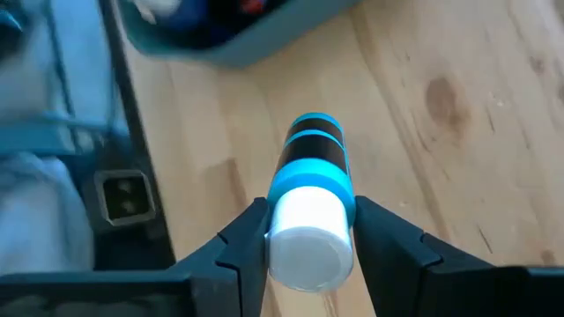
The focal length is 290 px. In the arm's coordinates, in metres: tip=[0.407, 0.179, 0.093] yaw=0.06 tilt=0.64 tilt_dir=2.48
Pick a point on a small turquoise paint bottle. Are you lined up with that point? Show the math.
Small turquoise paint bottle: at (310, 180)
Where the gripper would land, going straight down: (314, 207)
Offset right in the picture ≈ 0.005 m
Offset up in the picture ≈ 0.011 m
Picture right, in the arm's axes = (cos(yaw), sin(yaw)) = (cos(0.06), sin(0.06)) = (0.998, 0.060)
Picture up, in the arm's axes = (-sin(yaw), cos(yaw)) = (-0.060, 0.998)
Move = offset right * picture right + offset up * picture up = 0.005 * (0.998, 0.060) + 0.011 * (-0.060, 0.998) = (0.004, 0.011) m
New position = tip + move = (0.407, 0.179) + (0.004, 0.011) = (0.411, 0.190) m
Length of the move = sqrt(0.004^2 + 0.011^2) = 0.012 m
Lined up (within 0.02 m)? 0.012 < 0.02, so yes
